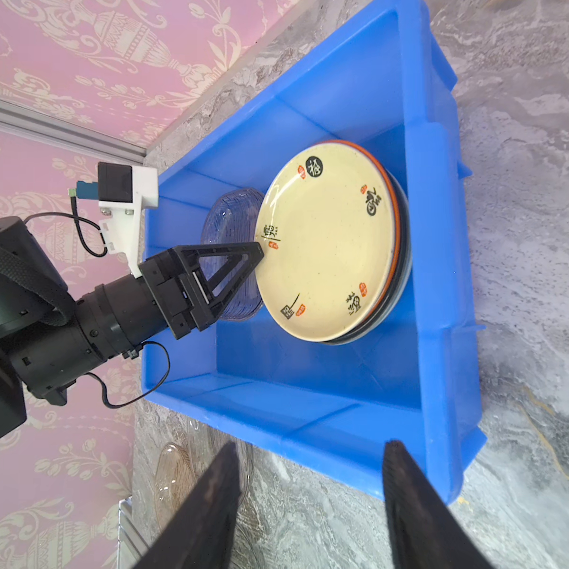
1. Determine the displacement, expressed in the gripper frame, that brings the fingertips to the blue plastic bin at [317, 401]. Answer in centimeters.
In the end effector's own frame, reaching the blue plastic bin at [317, 401] takes a move of 0.8 centimeters right, 12.7 centimeters down and 14.4 centimeters forward.
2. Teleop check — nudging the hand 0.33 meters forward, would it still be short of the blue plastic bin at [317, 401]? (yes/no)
No
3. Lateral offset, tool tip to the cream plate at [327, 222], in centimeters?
Relative to the jaws, the side-to-side position of the cream plate at [327, 222] is 1.5 centimeters right.
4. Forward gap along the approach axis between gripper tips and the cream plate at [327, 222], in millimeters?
For the fingertips to be even with the cream plate at [327, 222], the arm must advance 203 millimeters.
